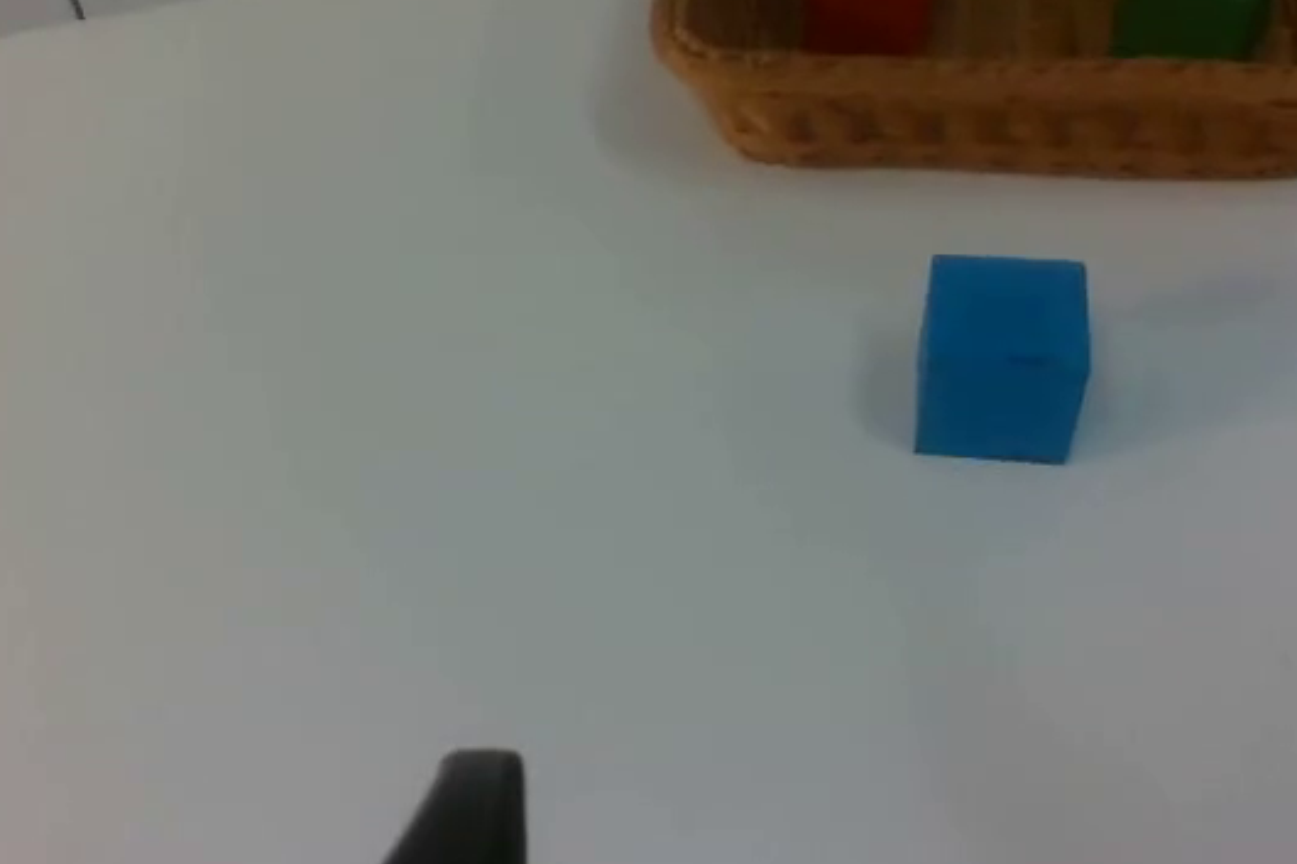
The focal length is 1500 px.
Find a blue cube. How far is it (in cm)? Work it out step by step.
Location: (1004, 338)
Edge pixels: (997, 459), (1012, 259)
Apparent size = sqrt((1012 - 997)^2 + (459 - 259)^2) = 201 px
True size ≈ 6.6 cm
Distance = focal length * true size / apparent size = 1500 * 6.6 / 201 = 49.3 cm
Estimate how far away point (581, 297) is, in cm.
56.9
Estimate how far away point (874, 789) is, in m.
0.43
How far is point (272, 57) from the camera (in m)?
0.69
